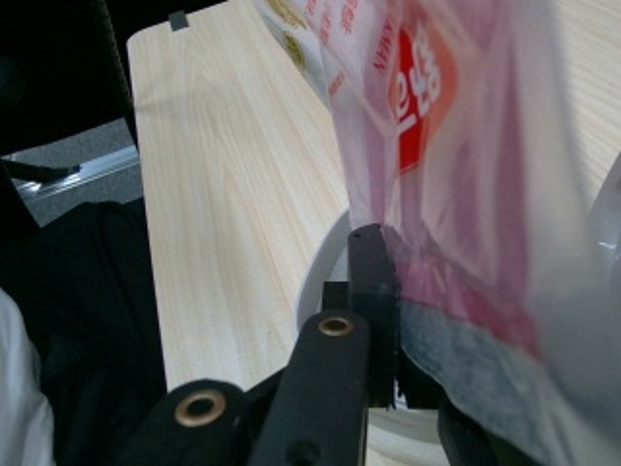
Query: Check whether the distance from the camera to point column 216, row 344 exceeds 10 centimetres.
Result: yep
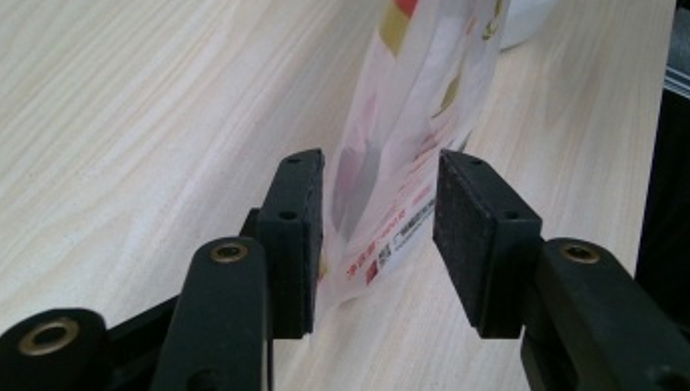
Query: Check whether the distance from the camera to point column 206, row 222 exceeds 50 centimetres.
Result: nope
